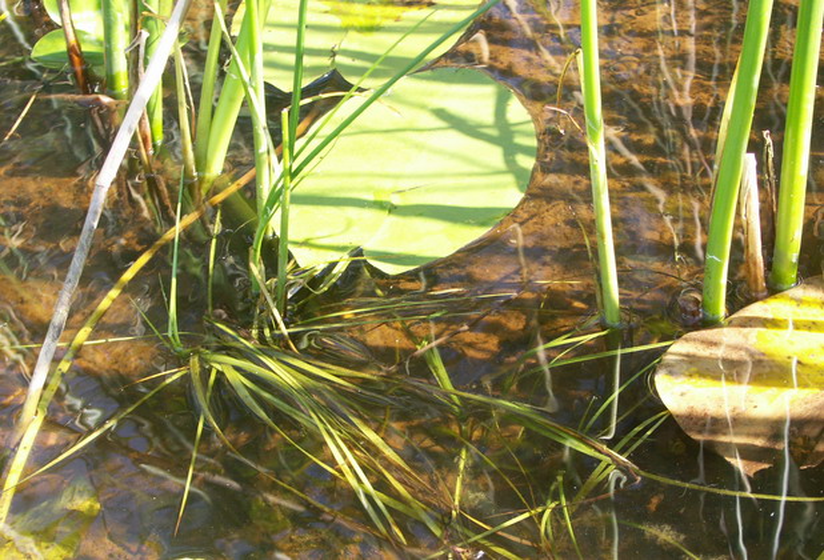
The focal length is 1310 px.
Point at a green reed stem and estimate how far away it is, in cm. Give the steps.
Pixel: (283, 215)
Endpoints: (280, 314), (286, 111)
Size in the image = √((286 - 280)² + (314 - 111)²) = 203 px
True size ≈ 14.7 cm
Depth = focal length · true size / size in the image = 1310 · 14.7 / 203 = 94.9 cm
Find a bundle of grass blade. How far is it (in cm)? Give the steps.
Pixel: (318, 416)
Endpoints: (216, 328), (438, 528)
Size in the image = √((438 - 216)² + (528 - 328)²) = 299 px
True size ≈ 21.0 cm
Depth = focal length · true size / size in the image = 1310 · 21.0 / 299 = 92.0 cm
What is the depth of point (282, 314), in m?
0.990
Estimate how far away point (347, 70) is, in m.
1.224
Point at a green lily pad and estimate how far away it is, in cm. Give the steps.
Pixel: (415, 172)
Endpoints: (292, 244), (524, 108)
Size in the image = √((524 - 292)² + (244 - 108)²) = 269 px
True size ≈ 22.1 cm
Depth = focal length · true size / size in the image = 1310 · 22.1 / 269 = 107.6 cm
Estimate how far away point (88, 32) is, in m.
1.279
